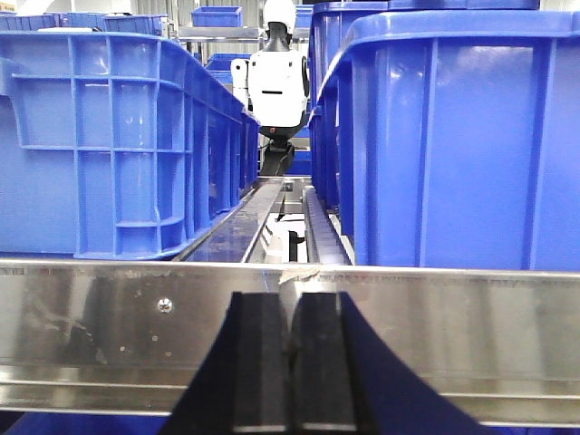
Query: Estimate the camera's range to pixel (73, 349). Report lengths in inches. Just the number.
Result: 10.9
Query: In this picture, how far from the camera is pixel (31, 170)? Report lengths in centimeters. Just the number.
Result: 31.9
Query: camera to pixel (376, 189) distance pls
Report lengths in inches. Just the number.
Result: 10.9
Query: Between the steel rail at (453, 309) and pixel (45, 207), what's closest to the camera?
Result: steel rail at (453, 309)
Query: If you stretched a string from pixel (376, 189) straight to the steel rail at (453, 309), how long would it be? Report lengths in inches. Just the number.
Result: 3.4
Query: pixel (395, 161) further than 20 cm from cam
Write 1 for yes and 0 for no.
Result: 1
